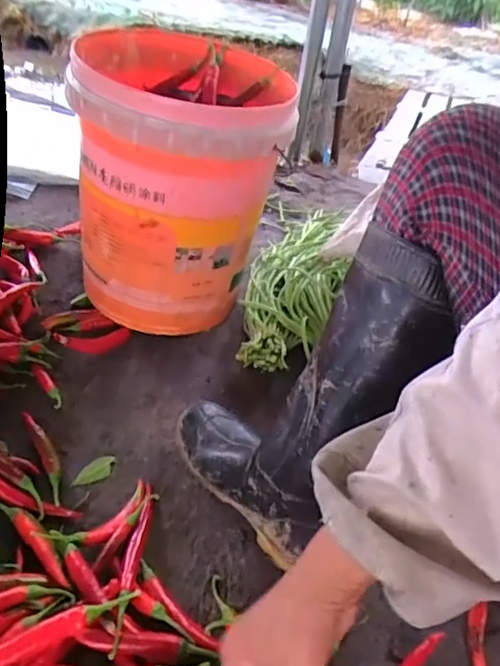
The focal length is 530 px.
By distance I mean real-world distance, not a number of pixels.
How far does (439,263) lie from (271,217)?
0.880 m

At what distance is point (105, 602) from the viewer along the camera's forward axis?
515 mm

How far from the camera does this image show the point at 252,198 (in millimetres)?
725

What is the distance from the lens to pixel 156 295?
2.597 feet

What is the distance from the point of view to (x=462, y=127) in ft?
1.420

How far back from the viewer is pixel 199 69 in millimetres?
838

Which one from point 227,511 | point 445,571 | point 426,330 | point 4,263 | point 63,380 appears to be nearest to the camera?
point 445,571

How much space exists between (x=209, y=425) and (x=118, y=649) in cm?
25.7

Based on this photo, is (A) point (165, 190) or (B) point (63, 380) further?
(B) point (63, 380)

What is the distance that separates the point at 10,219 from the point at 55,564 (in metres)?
0.704

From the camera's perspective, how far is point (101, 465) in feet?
2.203

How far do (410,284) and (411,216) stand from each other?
5.9 centimetres

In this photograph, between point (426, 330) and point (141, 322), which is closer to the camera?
point (426, 330)

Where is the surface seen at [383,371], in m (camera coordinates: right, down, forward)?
(0.117, 0.034, 0.466)

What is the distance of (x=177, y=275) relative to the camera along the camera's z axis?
78.0 cm

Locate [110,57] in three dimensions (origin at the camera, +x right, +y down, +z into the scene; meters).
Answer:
(-0.199, -0.393, 0.758)

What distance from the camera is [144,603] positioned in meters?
0.534

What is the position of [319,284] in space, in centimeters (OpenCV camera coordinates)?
(11.5, -8.0, 87.5)

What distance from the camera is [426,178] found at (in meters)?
0.446

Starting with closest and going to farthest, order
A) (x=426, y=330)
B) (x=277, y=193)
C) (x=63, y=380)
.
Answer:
(x=426, y=330)
(x=63, y=380)
(x=277, y=193)

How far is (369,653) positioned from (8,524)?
0.414 meters

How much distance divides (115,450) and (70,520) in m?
0.106

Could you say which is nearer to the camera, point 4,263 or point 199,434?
point 199,434
